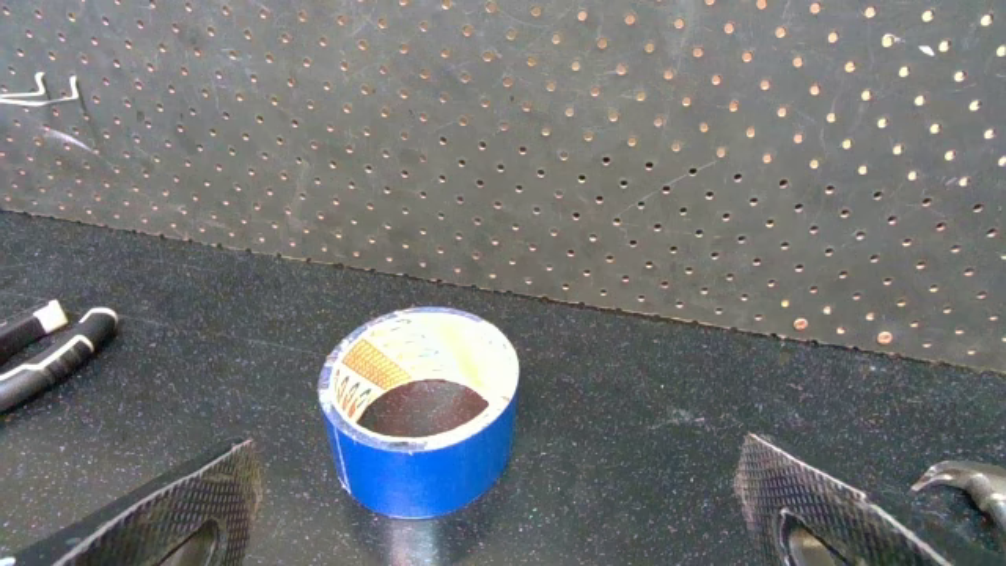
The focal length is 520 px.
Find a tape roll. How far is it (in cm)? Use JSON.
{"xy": [414, 477], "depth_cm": 20.9}
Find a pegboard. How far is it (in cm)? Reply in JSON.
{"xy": [714, 162], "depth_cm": 29.4}
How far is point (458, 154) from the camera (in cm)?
32.5
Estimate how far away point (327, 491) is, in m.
0.23
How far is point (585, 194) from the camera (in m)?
0.32
